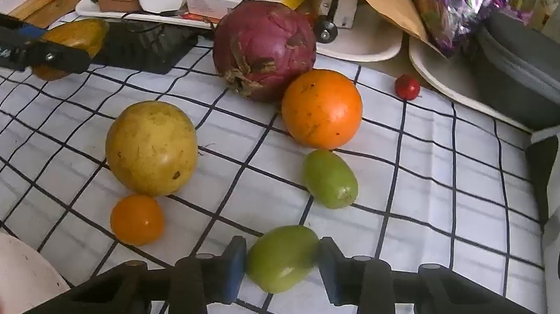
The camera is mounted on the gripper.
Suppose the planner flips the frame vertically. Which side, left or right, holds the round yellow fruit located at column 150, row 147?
left
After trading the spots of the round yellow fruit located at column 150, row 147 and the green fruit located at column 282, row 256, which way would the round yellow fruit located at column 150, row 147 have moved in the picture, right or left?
right
